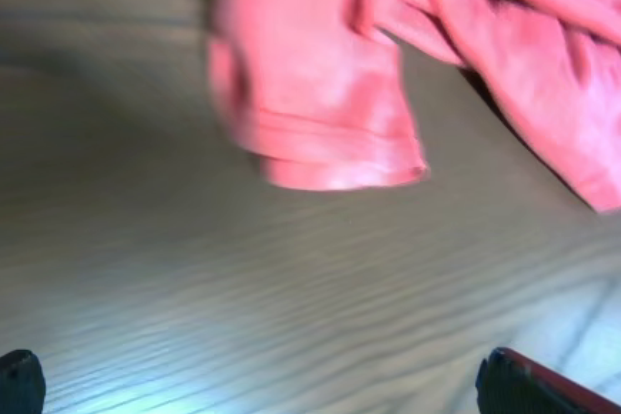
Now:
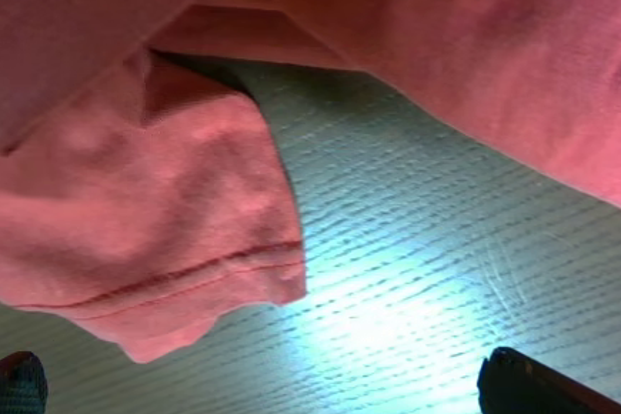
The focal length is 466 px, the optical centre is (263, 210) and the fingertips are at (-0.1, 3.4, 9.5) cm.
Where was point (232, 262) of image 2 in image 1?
[376, 137]
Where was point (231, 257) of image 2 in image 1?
[376, 135]
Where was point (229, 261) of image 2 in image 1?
[374, 136]
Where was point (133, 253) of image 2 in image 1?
[335, 104]
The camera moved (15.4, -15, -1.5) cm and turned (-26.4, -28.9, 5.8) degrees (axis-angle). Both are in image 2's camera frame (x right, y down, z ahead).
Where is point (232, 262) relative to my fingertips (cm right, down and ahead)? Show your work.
Match in image 1: (376, 137)
Lens distortion: small
Without the rotation = (376, 137) rotated by (26.4, 28.9, -5.8) degrees = (751, -248)
Disparity in x = 751 - 232 = 519 px
Pixels from centre = 751 - 263 = 488 px
Depth = (focal length * move right - pixels from centre * move ahead) / disparity = (466 * 15.4 - 488 * (-1.5)) / 519 = (7176.4 - (-732)) / 519 = 7908.4 / 519 = 15.2 cm
Right of the camera = (x - centre x) * depth / focal length = (232 - 263) * 15.2 / 466 = -1.0 cm
Down from the camera = (y - centre y) * depth / focal length = (262 - 210) * 15.2 / 466 = 1.7 cm
Offset = (right, down, depth) - fingertips = (-1.0, 1.7, 15.2) - (-0.1, 3.4, 9.5) = (-0.9, -1.7, 5.7) cm
Between the fingers? no
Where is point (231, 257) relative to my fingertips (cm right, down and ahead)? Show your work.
Match in image 1: (376, 135)
Lens distortion: small
Without the rotation = (376, 135) rotated by (26.4, 28.9, -5.8) degrees = (751, -253)
Disparity in x = 751 - 231 = 520 px
Pixels from centre = 751 - 263 = 488 px
Depth = (focal length * move right - pixels from centre * move ahead) / disparity = (466 * 15.4 - 488 * (-1.5)) / 520 = (7176.4 - (-732)) / 520 = 7908.4 / 520 = 15.2 cm
Right of the camera = (x - centre x) * depth / focal length = (231 - 263) * 15.2 / 466 = -1.0 cm
Down from the camera = (y - centre y) * depth / focal length = (257 - 210) * 15.2 / 466 = 1.5 cm
Offset = (right, down, depth) - fingertips = (-1.0, 1.5, 15.2) - (-0.1, 3.4, 9.5) = (-0.9, -1.9, 5.7) cm
Between the fingers? no
